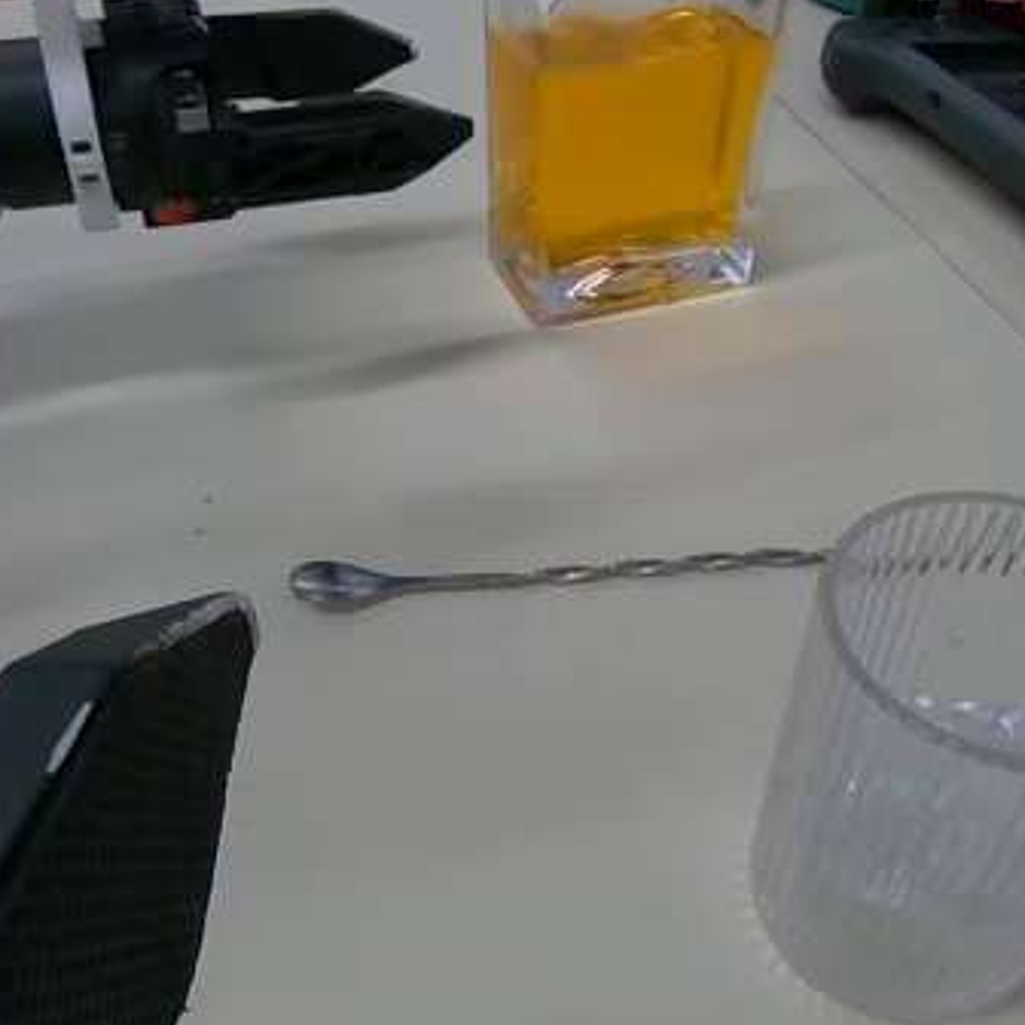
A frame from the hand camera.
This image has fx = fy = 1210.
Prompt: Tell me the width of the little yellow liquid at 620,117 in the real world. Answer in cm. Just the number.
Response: 8.9

